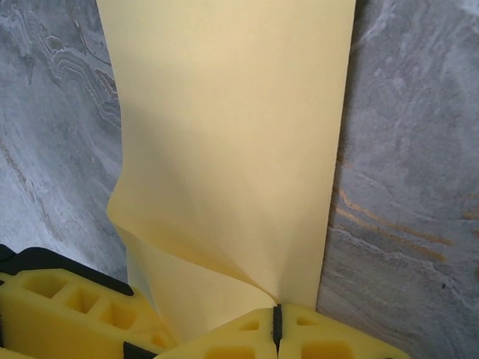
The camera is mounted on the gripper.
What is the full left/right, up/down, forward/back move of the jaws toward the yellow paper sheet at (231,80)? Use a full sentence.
The fingertips will meet the yellow paper sheet after a gripper-frame move of 0.5 inches left, 2.5 inches up and 0.9 inches forward.
